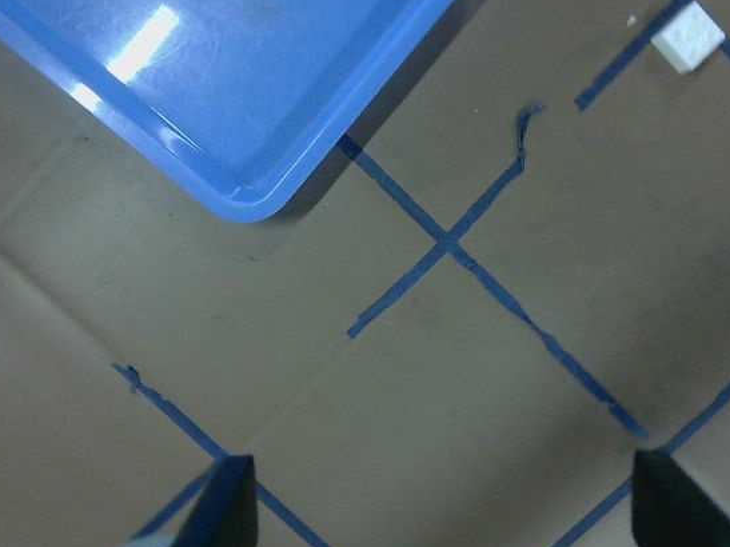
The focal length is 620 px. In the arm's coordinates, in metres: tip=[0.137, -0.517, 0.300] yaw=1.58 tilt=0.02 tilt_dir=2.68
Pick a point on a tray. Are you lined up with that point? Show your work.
Tray: pixel (230, 47)
Spot straight below the gripper: (409, 291)
Gap right in the picture ≈ -0.124 m
Gap up in the picture ≈ 0.179 m
Picture right, in the arm's axes = (cos(yaw), sin(yaw)) = (cos(1.58), sin(1.58)) = (-0.009, 1.000)
Picture up, in the arm's axes = (-sin(yaw), cos(yaw)) = (-1.000, -0.009)
Move = gap right · picture right + gap up · picture up = -0.124 · (-0.009, 1.000) + 0.179 · (-1.000, -0.009) = (-0.178, -0.126) m
Goal = tip + move = (0.137, -0.517) + (-0.178, -0.126) = (-0.041, -0.643) m
Length of the move = √((-0.178)² + (-0.126)²) = 0.218 m
Lined up (within 0.02 m)? 0.218 ≥ 0.02, so no
